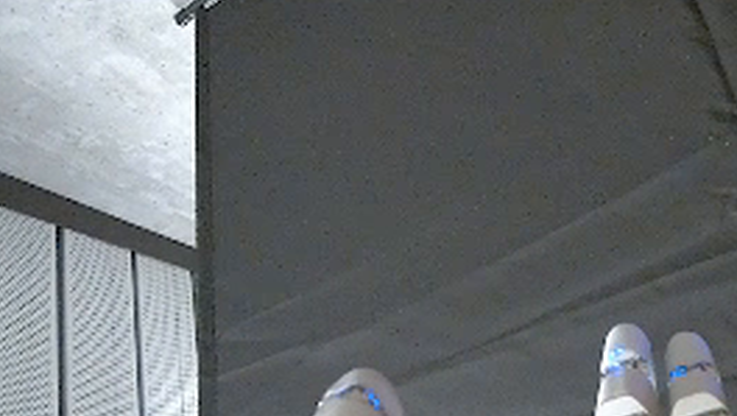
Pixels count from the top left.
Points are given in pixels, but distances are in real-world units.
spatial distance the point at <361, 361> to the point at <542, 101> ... 0.37 m
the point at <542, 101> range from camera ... 0.73 m
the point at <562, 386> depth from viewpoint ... 0.61 m
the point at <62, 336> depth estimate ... 1.84 m
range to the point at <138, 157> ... 1.91 m
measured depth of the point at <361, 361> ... 0.78 m
